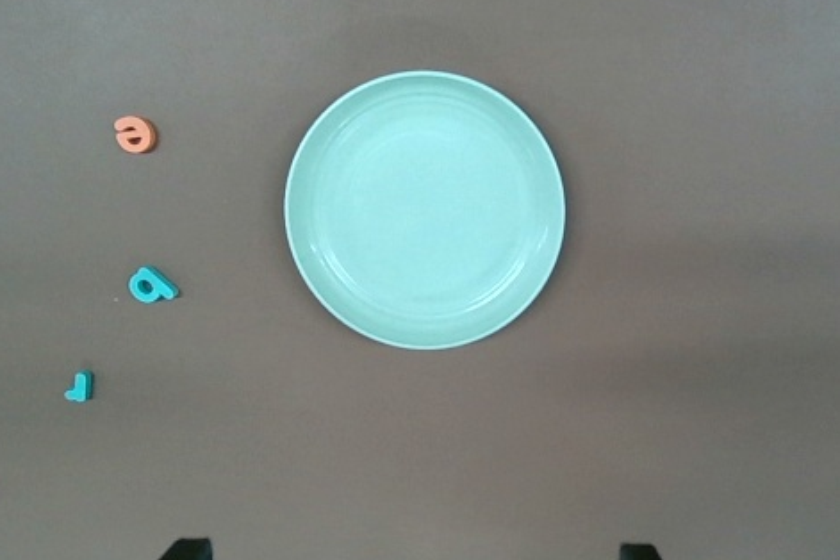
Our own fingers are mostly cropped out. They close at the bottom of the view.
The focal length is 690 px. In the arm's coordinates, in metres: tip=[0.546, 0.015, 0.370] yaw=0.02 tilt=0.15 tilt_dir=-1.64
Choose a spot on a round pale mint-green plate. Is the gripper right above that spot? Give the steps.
Round pale mint-green plate: pixel (425, 211)
Going straight down, the gripper lands at: (454, 261)
Error right in the picture ≈ -0.020 m
Error up in the picture ≈ 0.038 m
Picture right, in the arm's axes = (cos(yaw), sin(yaw)) = (cos(0.02), sin(0.02)) = (1.000, 0.020)
Picture up, in the arm's axes = (-sin(yaw), cos(yaw)) = (-0.020, 1.000)
Move = error right × picture right + error up × picture up = -0.020 × (1.000, 0.020) + 0.038 × (-0.020, 1.000) = (-0.021, 0.038) m
Goal = tip + move = (0.546, 0.015) + (-0.021, 0.038) = (0.525, 0.053) m
Length of the move = √((-0.021)² + 0.038²) = 0.043 m
Lined up (within 0.02 m)? 0.043 ≥ 0.02, so no
